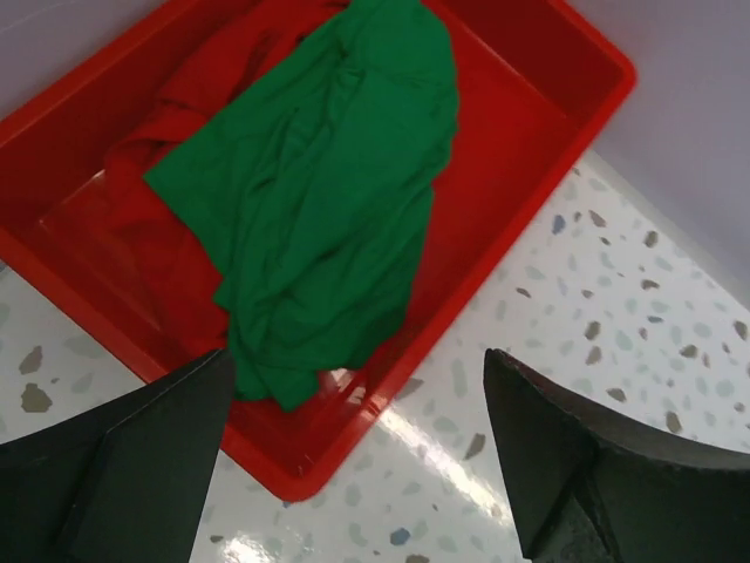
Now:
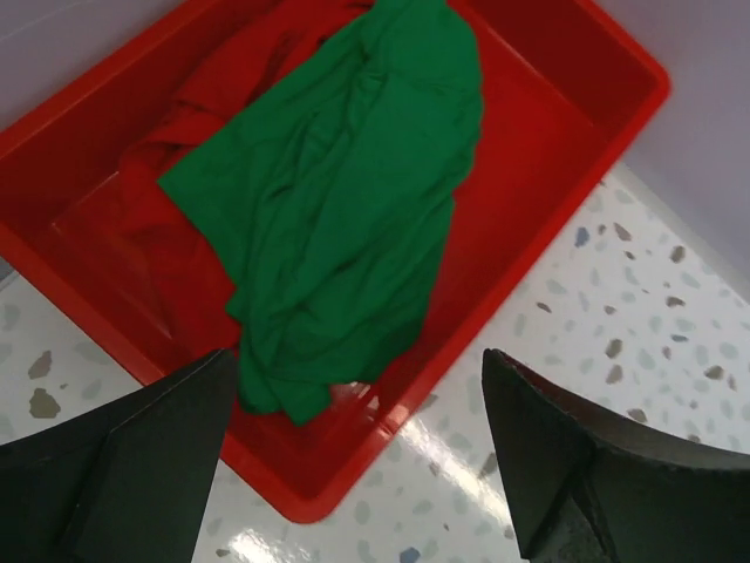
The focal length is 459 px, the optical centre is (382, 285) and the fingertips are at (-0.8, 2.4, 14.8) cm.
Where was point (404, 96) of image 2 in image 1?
[382, 90]
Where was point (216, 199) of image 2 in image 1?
[201, 194]
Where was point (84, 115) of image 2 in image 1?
[70, 113]
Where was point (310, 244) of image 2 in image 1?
[293, 233]
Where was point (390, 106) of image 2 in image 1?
[368, 100]
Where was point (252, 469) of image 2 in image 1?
[243, 451]
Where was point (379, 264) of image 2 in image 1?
[361, 252]
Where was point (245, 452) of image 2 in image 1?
[235, 435]
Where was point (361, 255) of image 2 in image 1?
[344, 244]
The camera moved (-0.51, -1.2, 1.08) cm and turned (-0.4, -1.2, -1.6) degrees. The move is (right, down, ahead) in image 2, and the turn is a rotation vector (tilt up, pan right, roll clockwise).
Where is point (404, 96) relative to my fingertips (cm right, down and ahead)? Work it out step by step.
In image 1: (382, 90)
Lens distortion: small
With the camera's turn undone = (382, 90) rotated by (0.4, 1.2, 1.6) degrees = (397, 86)
Shift in y = 86 - 96 = -10 px
Pixels from centre = 86 - 285 = -199 px
Depth = (focal length × move down - pixels from centre × move ahead) / shift = (459 × (-1.2) - (-199) × 1.08) / (-10) = (-550.8 - (-214.92)) / (-10) = -335.88 / (-10) = 33.6 cm
Right of the camera = (x - centre x) × depth / focal length = (404 - 382) × 33.6 / 459 = 1.6 cm
Down from the camera = (y - centre y) × depth / focal length = (96 - 285) × 33.6 / 459 = -13.8 cm
From the fingertips = (right, down, depth) - fingertips = (1.6, -13.8, 33.6) - (-0.8, 2.4, 14.8) = (2.4, -16.2, 18.8) cm
Between the fingers? no
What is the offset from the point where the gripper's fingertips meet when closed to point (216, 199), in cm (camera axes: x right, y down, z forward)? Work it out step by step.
In image 1: (201, 194)
Lens distortion: small, but the point shifts too little to triangulate reliably
Depth by eye ≈ 32.2 cm
Right of the camera ≈ -11.8 cm
Down from the camera ≈ -6.0 cm
From the fingertips = (right, down, depth) - fingertips = (-11.8, -6.0, 32.2) - (-0.8, 2.4, 14.8) = (-11.0, -8.4, 17.4) cm
Between the fingers? no
